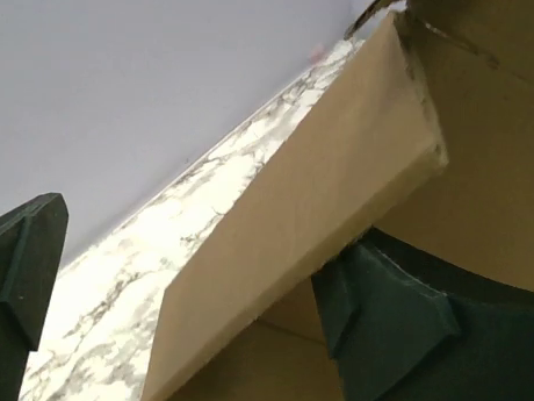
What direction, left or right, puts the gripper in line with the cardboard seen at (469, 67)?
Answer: right
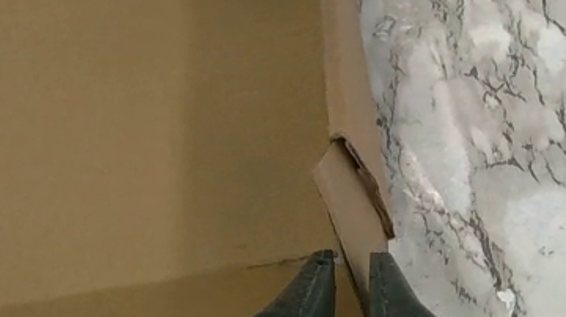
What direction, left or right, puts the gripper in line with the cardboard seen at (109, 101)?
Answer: left
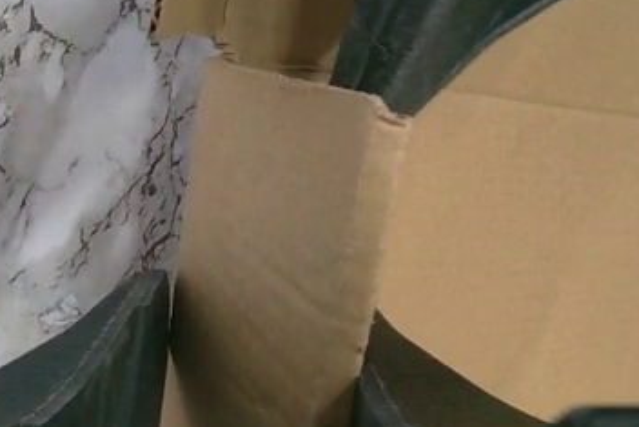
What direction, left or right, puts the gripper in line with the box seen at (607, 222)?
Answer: right
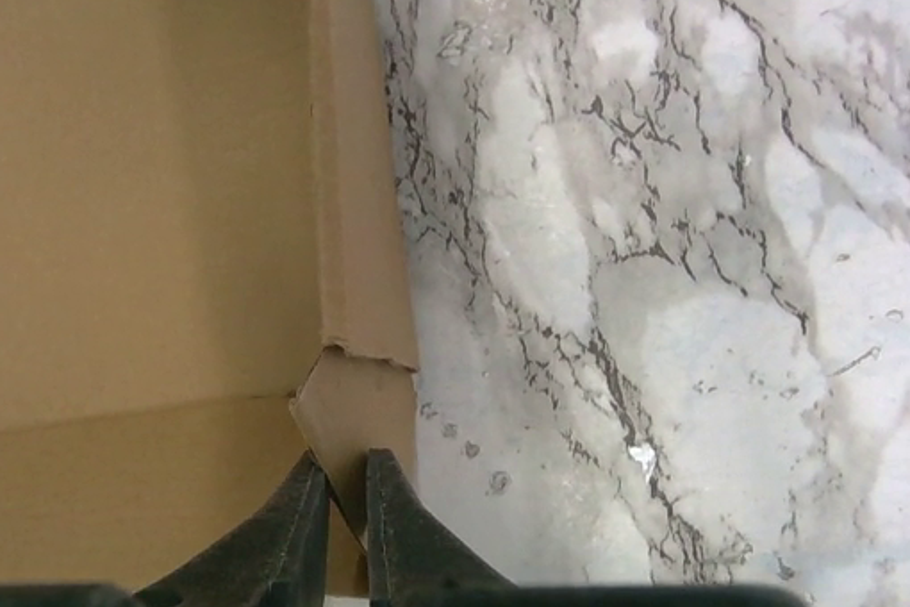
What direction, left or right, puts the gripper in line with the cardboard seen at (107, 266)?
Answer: left
